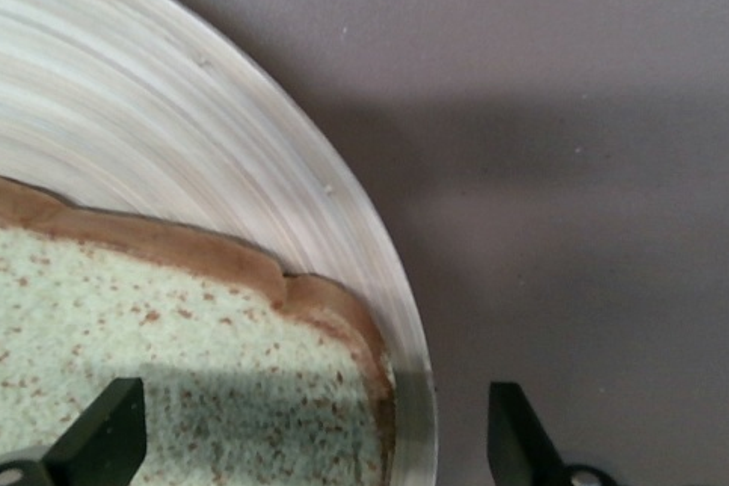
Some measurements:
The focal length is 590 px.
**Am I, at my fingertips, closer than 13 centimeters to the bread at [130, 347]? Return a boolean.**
true

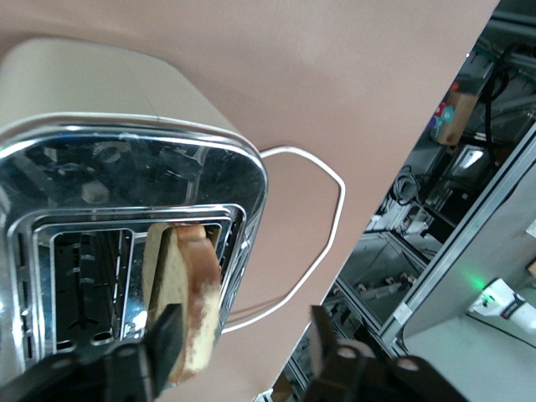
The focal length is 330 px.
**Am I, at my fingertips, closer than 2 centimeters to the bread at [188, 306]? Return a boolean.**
false

